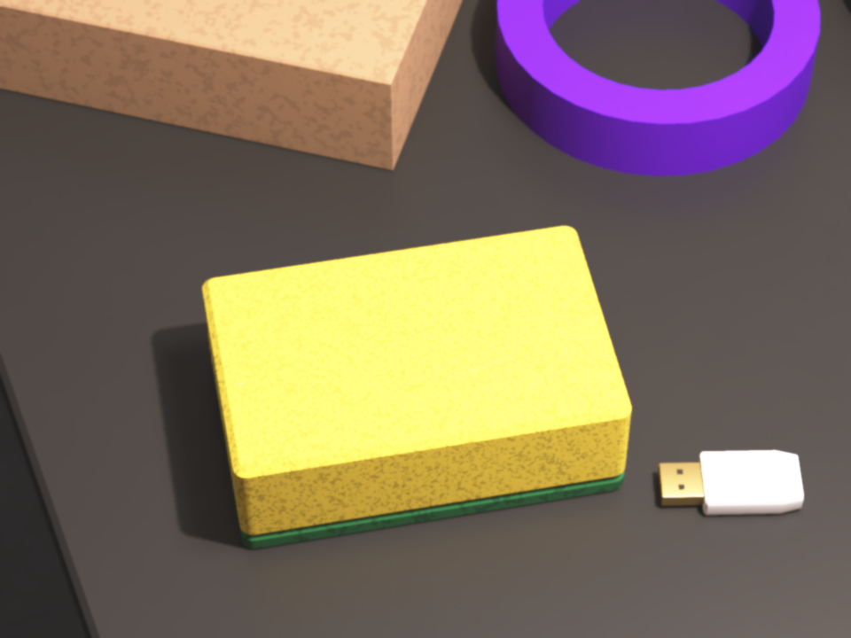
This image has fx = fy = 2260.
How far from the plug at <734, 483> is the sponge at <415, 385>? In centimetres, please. Approximately 9.6 centimeters.
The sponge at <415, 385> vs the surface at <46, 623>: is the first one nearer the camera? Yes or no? Yes.
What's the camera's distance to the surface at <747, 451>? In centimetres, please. Approximately 64.7 centimeters.
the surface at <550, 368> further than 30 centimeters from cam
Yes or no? Yes.
